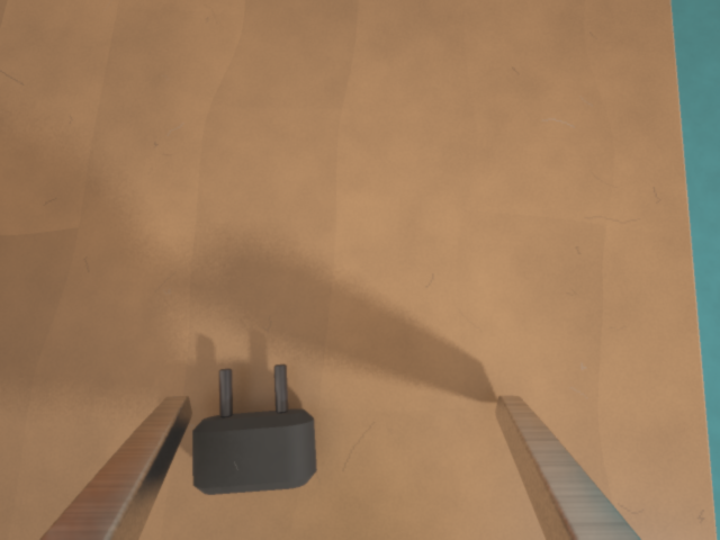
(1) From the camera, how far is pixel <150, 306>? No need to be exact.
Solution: 15cm
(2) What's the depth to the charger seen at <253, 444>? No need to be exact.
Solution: 13cm
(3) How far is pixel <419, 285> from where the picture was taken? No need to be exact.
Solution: 15cm
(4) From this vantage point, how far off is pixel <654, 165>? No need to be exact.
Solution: 16cm
